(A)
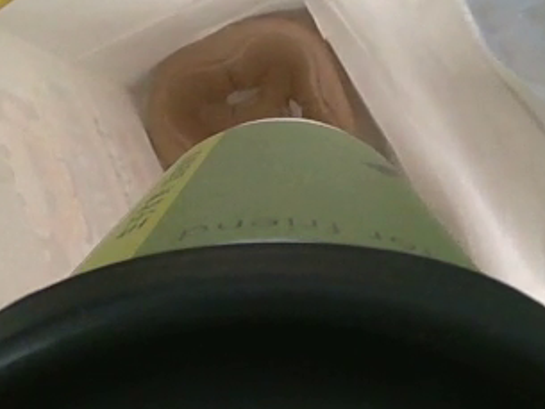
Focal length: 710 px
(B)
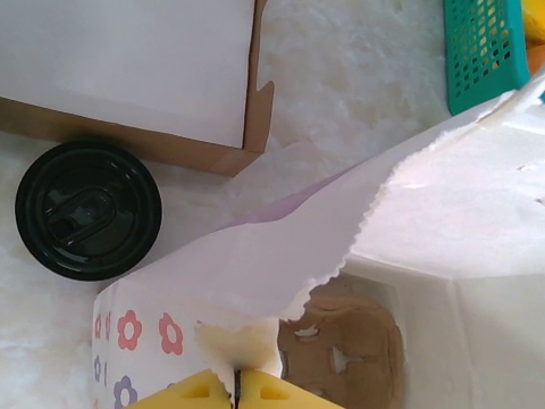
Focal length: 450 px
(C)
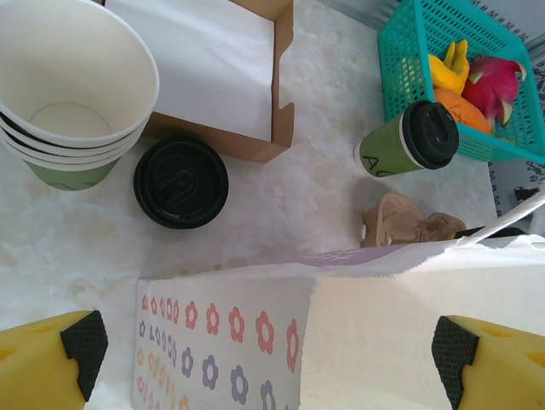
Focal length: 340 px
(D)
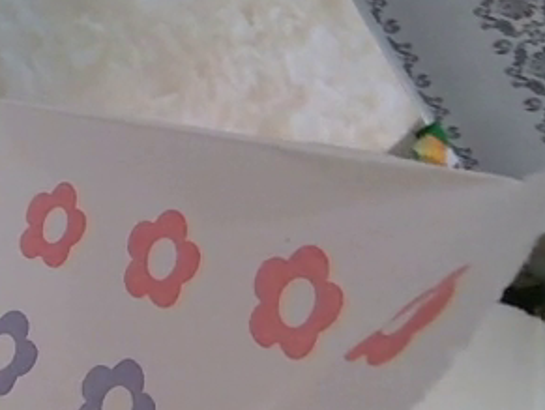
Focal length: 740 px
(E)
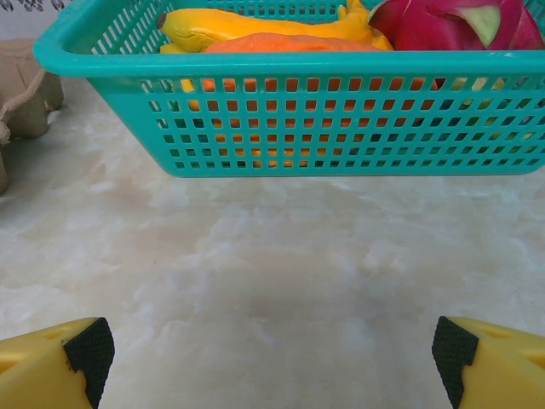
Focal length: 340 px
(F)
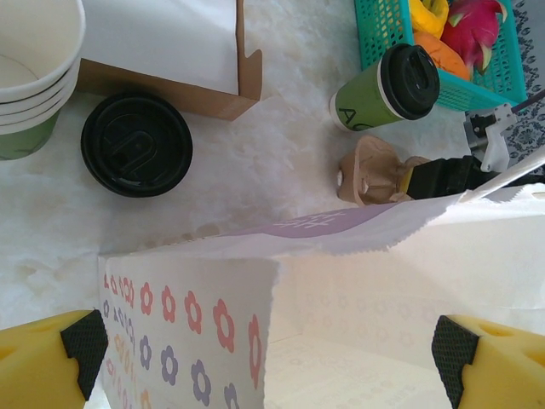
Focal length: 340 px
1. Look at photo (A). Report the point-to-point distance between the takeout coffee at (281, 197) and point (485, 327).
That's roughly 1.4 inches.
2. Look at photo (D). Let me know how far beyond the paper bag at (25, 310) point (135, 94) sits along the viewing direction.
Point (135, 94) sits 12.6 inches further back.
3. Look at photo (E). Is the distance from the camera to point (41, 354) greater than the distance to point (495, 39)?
No.
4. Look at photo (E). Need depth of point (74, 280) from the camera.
Approximately 7.7 inches.
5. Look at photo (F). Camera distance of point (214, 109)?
The depth is 13.6 inches.
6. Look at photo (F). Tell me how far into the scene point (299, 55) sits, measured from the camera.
17.7 inches from the camera.
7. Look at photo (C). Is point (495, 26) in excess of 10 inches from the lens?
Yes.
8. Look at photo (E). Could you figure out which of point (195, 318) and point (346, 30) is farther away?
Point (346, 30) is the more distant one.
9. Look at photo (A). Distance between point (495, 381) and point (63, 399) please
My estimate is 1.5 inches.
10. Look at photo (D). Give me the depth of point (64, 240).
I'd say 5.3 inches.
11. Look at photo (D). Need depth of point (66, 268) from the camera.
Around 5.2 inches.
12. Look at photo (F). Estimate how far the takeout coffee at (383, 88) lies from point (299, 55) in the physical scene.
Somewhere around 5.4 inches.
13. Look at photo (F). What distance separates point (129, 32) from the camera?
Somewhere near 12.3 inches.
